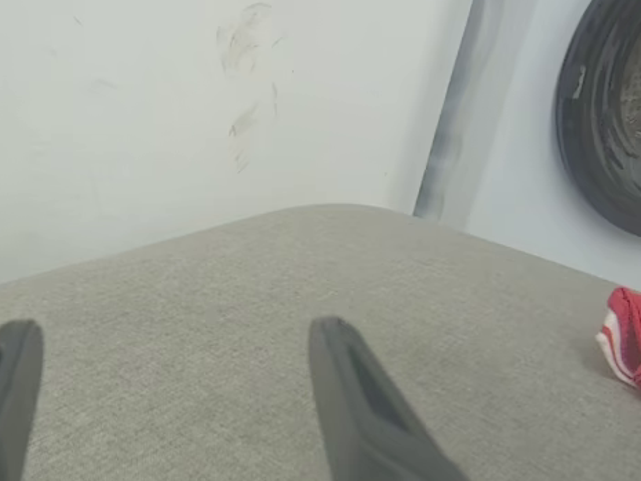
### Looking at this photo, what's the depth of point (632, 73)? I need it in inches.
41.9 inches.

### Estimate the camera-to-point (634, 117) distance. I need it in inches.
42.7 inches.

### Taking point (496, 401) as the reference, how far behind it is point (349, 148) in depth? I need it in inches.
25.8 inches.

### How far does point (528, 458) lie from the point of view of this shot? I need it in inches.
10.7 inches.

